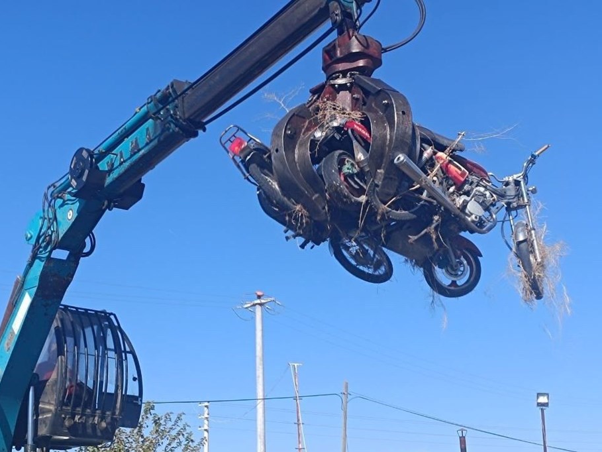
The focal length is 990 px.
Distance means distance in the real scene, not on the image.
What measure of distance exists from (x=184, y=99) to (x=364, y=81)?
2.20m

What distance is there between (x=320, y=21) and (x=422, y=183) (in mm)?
1821

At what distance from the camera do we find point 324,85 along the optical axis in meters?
9.30

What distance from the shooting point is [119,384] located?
11108mm

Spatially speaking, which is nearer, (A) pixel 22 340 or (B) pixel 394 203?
(B) pixel 394 203

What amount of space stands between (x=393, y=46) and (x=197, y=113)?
216cm

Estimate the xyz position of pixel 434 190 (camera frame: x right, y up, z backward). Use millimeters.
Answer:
(1147, 304, -8549)

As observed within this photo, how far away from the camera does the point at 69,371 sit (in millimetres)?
10684

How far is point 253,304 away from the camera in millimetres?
33224

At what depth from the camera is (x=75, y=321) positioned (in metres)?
11.2

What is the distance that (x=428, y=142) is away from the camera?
901cm

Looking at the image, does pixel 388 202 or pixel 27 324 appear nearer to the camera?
pixel 388 202

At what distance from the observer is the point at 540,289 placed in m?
9.02

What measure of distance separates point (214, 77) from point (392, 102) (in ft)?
7.31

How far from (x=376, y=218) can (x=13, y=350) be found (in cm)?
461

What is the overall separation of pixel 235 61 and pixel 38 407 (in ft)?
14.4

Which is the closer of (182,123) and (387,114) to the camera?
(387,114)

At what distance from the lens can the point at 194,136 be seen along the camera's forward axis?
10.3 metres

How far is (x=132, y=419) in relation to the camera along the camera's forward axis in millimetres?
11407

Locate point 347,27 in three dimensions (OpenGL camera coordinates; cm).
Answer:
(42, 180, -901)

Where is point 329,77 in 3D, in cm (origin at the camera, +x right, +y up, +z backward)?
(27, 139, -930)
